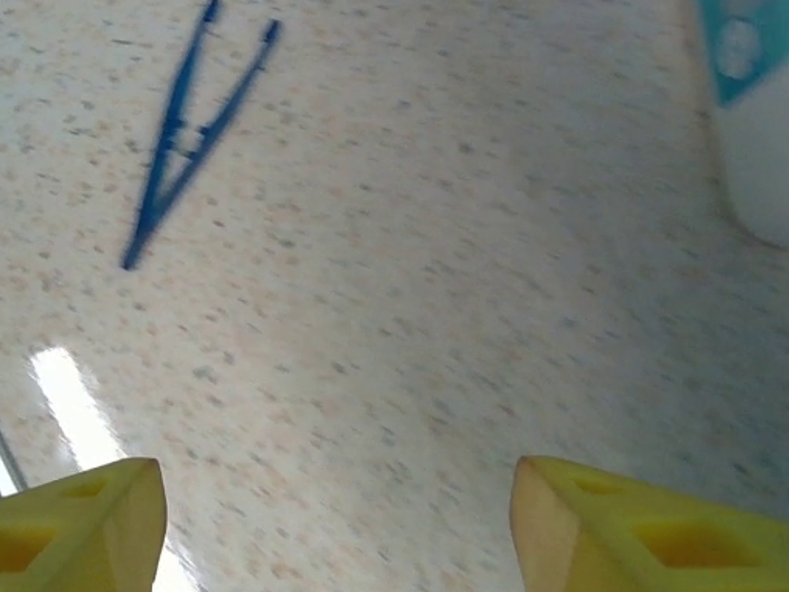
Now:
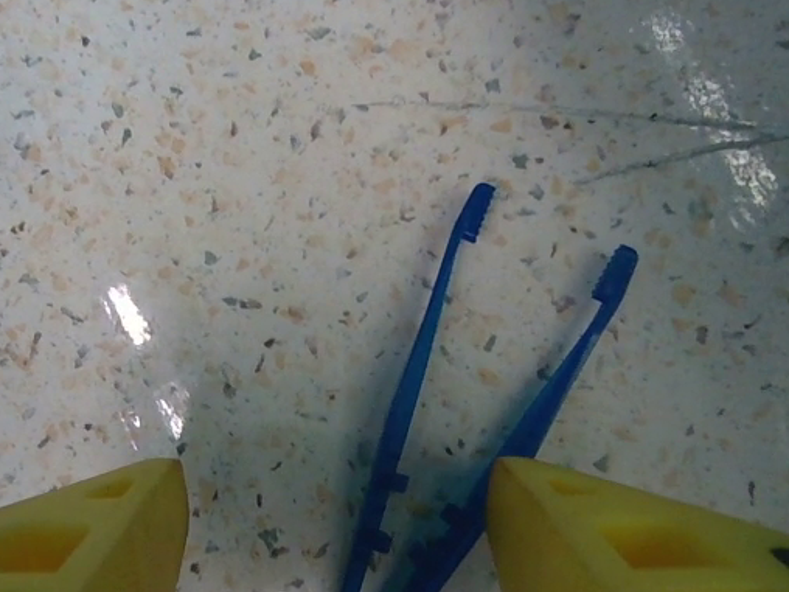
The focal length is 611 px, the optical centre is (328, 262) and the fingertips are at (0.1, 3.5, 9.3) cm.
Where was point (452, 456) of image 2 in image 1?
[203, 107]
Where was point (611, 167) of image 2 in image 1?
out of view
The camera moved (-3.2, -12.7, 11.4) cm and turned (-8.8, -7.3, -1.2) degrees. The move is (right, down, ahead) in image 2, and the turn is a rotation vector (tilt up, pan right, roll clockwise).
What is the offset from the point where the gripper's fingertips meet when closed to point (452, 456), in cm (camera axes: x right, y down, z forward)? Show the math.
Same point in image 1: (203, 107)
Lens distortion: small
With the camera's turn undone = (203, 107) rotated by (8.8, 7.3, 1.2) degrees = (283, 4)
Disparity in y = 4 - 456 = -452 px
Pixels from centre = 4 - 262 = -258 px
Depth = (focal length · move down - pixels from centre · move ahead) / disparity = (611 · (-12.7) - (-258) · 11.4) / (-452) = (-7759.7 - (-2941.2)) / (-452) = -4818.5 / (-452) = 10.7 cm
Right of the camera = (x - centre x) · depth / focal length = (452 - 328) · 10.7 / 611 = 2.2 cm
Down from the camera = (y - centre y) · depth / focal length = (456 - 262) · 10.7 / 611 = 3.4 cm
Offset = (right, down, depth) - fingertips = (2.2, 3.4, 10.7) - (0.1, 3.5, 9.3) = (2.1, -0.1, 1.4) cm
Is that point where the fingertips would close? maybe
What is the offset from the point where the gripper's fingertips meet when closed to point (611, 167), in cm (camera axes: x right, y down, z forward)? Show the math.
Same point in image 1: out of view, so can't triangulate
Estimated depth ≈ 10.3 cm
Right of the camera = (x - centre x) · depth / focal length = (611 - 328) · 10.3 / 611 = 4.8 cm
Down from the camera = (y - centre y) · depth / focal length = (167 - 262) · 10.3 / 611 = -1.6 cm
Offset = (right, down, depth) - fingertips = (4.8, -1.6, 10.3) - (0.1, 3.5, 9.3) = (4.7, -5.1, 1.0) cm
Is that point where the fingertips would close? no
